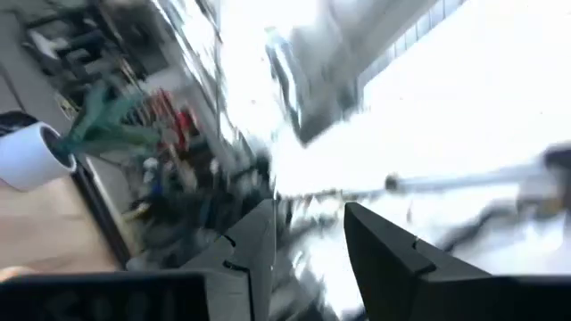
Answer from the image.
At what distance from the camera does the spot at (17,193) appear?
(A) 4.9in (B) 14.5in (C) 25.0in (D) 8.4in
(B)
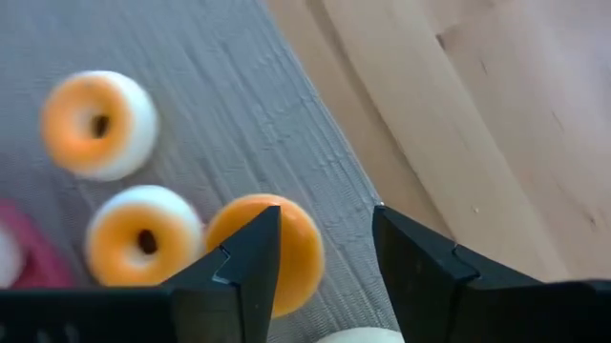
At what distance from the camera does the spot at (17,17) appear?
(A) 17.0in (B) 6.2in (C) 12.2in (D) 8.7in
(B)
